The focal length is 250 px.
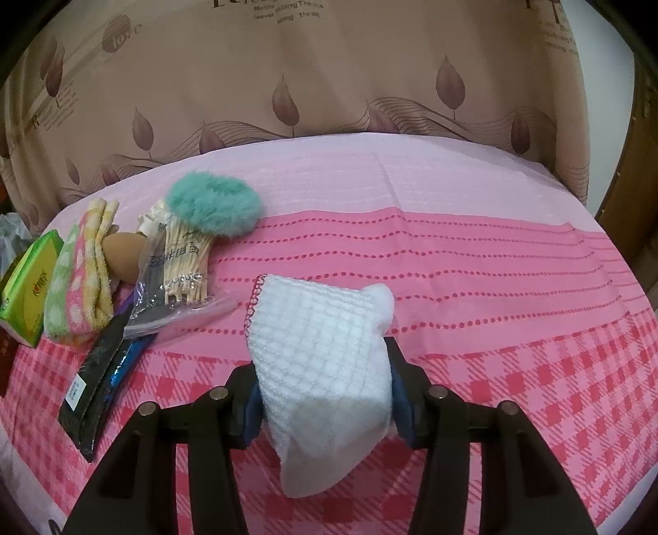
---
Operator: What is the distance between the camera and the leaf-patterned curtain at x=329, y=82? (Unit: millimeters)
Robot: 281 mm
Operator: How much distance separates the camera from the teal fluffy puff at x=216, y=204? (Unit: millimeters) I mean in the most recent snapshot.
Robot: 170 mm
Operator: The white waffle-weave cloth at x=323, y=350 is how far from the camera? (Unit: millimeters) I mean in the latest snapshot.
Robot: 90 mm
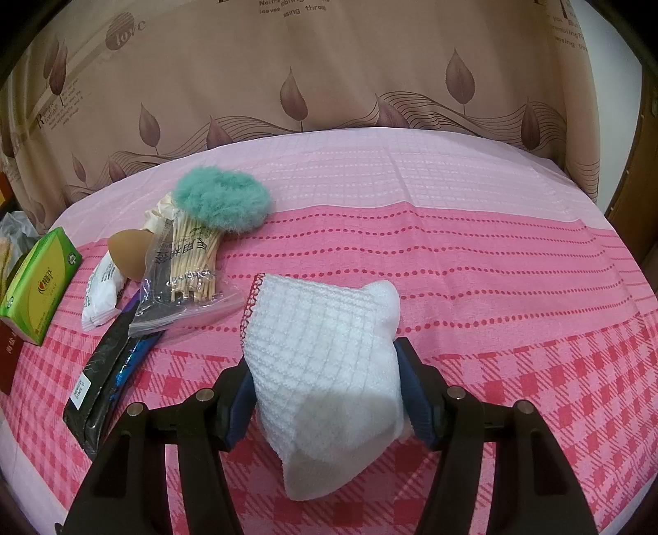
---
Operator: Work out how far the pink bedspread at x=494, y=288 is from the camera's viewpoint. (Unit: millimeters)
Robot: 143 mm
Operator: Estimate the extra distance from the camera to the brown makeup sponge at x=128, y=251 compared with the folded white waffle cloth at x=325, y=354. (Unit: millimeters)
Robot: 62 mm
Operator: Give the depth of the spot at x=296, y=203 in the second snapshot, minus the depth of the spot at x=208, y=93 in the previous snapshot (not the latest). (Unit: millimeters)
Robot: -65 mm
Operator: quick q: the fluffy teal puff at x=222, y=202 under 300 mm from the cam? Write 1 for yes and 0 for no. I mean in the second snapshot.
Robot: 1
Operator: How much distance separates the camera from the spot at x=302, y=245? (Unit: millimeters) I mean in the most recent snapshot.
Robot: 183 mm
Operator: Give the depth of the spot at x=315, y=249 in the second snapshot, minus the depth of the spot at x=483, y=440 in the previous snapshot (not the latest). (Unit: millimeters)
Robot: 118 mm
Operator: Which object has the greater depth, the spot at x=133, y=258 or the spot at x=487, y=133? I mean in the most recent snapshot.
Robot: the spot at x=487, y=133
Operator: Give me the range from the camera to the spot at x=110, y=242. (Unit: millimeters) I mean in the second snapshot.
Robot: 144 mm
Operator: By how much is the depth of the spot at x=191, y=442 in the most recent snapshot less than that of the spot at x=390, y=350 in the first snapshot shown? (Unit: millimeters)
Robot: 51 mm
